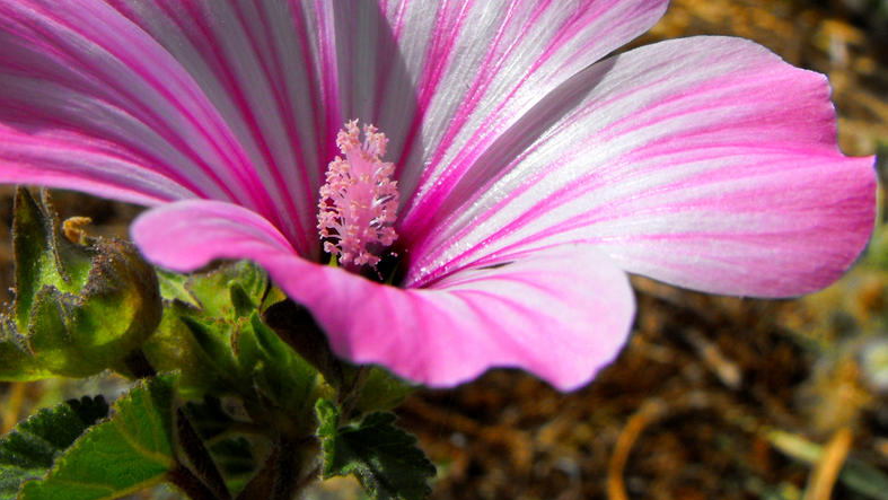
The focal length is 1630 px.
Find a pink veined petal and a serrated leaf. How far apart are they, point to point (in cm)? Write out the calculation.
Pink veined petal: pixel (425, 323), depth ≈ 9.6 cm
Serrated leaf: pixel (29, 452), depth ≈ 10.6 cm
Difference across the image ≈ 2.8 cm
Depth difference = 10.6 - 9.6 = 1.0 cm
Distance = √(difference across the image² + depth difference²) = √(2.8² + 1.0²) = 3.0 cm
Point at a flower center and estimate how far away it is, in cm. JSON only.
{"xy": [358, 199], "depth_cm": 11.7}
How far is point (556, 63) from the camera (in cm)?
12.3
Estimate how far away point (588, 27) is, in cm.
12.2
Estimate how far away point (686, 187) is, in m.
0.11
